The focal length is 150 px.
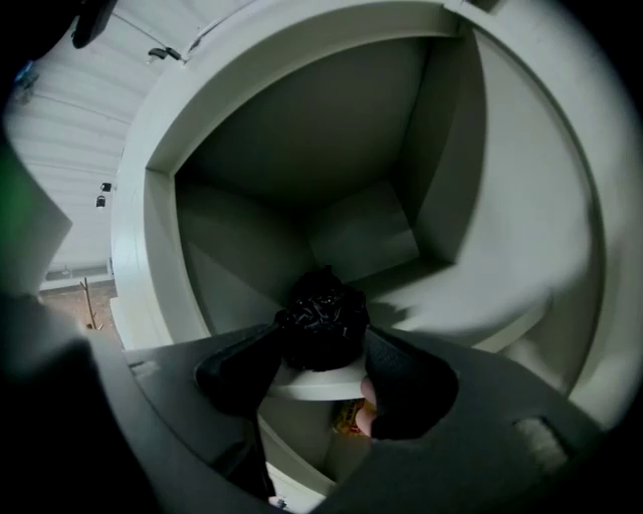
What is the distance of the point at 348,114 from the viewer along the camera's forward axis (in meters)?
0.135

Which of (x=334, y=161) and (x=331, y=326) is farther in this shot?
(x=334, y=161)

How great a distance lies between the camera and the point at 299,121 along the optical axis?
123 mm

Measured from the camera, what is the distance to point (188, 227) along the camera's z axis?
100mm

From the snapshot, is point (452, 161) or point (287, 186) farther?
point (287, 186)

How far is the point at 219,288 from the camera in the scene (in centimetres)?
11.6

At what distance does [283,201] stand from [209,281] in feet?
0.767

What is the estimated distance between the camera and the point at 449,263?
23.0 cm

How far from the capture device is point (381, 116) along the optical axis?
0.149 m

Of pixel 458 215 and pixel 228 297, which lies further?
pixel 458 215

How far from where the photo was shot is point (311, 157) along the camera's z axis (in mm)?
193

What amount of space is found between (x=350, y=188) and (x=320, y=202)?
8.4 cm

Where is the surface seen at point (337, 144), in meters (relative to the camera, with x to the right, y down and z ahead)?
(0.021, -0.152, 0.184)

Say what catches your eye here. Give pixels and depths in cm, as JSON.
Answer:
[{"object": "black folded umbrella", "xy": [323, 324], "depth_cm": 10.1}]

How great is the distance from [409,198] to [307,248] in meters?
0.291

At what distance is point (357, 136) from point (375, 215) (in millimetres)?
252

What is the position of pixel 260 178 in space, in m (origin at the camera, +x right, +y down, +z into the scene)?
(-0.084, -0.104, 0.189)

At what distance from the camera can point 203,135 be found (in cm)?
7.4
